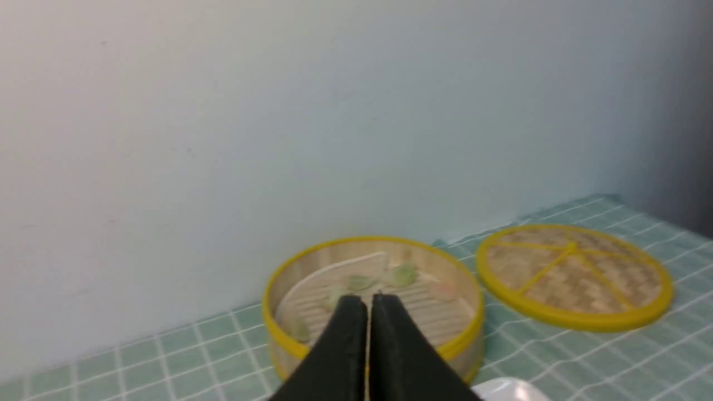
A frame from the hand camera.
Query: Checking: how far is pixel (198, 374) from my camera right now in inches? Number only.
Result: 22.9
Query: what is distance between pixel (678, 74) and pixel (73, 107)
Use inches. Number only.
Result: 40.1
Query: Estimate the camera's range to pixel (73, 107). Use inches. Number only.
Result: 18.6
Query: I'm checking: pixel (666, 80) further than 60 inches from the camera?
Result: nope
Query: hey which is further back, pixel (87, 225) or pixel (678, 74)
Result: pixel (678, 74)
